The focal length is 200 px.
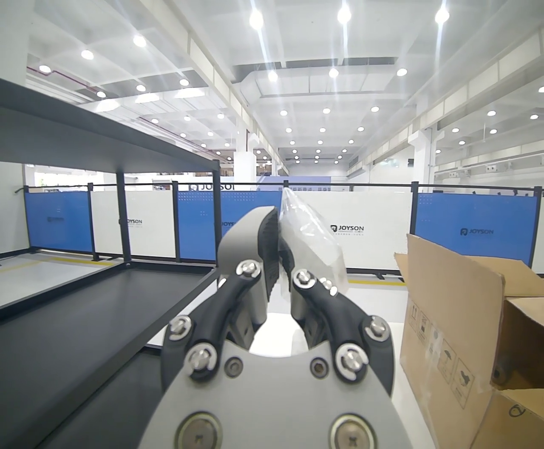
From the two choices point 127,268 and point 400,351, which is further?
point 127,268

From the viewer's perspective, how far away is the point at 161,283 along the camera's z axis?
0.570m

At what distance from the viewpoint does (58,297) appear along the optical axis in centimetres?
46.9

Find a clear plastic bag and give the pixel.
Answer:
(306,234)

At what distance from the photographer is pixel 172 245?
8.929ft

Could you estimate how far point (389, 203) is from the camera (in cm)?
229.4

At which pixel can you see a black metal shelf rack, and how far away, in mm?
[106, 305], 436 mm

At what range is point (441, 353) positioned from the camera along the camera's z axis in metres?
0.272

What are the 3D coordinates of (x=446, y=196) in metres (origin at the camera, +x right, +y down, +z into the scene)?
(1.880, -0.315, 2.197)

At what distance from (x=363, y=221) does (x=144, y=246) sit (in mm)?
2915

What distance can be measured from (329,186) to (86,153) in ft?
8.216

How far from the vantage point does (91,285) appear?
55.5cm

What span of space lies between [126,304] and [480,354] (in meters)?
0.609

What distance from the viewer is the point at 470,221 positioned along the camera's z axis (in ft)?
7.155

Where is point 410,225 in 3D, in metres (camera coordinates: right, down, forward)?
(1.514, 0.018, 2.291)

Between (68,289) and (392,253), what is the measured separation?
266.0cm

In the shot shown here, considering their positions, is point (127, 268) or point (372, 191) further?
point (372, 191)

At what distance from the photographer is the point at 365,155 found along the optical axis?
7.357m

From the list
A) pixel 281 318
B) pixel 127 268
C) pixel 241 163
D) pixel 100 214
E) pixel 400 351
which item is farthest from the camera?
pixel 241 163
